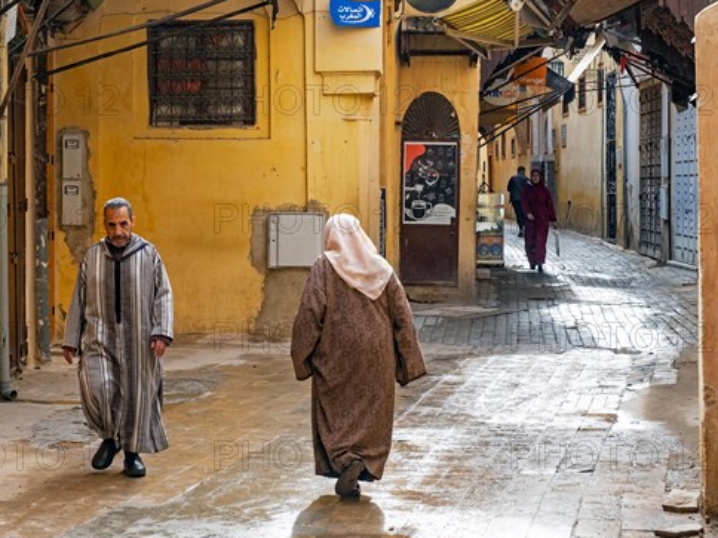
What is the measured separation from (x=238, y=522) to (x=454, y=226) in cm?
1251

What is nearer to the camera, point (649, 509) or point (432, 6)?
point (649, 509)

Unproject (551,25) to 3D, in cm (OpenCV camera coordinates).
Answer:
(231, -292, 1707)

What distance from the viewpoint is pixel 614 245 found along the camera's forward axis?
31.4 metres

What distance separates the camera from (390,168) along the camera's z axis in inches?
724

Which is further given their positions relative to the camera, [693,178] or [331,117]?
[693,178]

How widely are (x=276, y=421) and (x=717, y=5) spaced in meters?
4.60

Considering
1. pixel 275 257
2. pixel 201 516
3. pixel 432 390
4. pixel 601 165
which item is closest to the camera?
pixel 201 516

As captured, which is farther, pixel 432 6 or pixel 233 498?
pixel 432 6

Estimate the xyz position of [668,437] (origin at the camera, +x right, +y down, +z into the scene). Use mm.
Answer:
(1973, 1079, 9093)

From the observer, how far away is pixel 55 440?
9047mm

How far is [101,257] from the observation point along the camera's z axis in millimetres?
8164

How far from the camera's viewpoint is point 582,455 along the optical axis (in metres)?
8.49

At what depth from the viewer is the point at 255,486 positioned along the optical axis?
761 centimetres

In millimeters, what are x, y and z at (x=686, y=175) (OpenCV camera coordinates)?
(5423, -1549, 23599)

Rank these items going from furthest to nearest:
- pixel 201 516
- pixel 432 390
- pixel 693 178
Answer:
pixel 693 178 → pixel 432 390 → pixel 201 516

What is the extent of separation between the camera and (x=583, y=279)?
72.3 ft

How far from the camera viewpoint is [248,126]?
13.8 m

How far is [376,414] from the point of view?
7.46 meters

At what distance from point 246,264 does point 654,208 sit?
14.4m

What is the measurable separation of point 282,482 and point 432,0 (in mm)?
8839

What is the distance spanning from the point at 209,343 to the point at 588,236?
75.8ft

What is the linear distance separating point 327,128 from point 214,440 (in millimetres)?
5336
